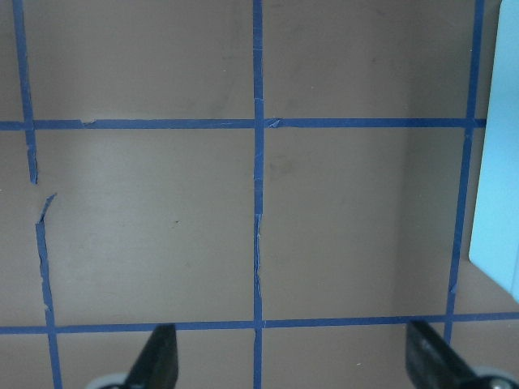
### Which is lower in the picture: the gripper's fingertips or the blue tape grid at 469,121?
In the picture, the gripper's fingertips appear lower than the blue tape grid at 469,121.

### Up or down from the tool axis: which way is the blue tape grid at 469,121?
It's up in the gripper's frame.

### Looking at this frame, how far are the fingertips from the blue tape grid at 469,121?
I'd put it at 0.370 meters.

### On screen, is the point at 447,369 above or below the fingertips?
The point at 447,369 appears below the fingertips in the frame.

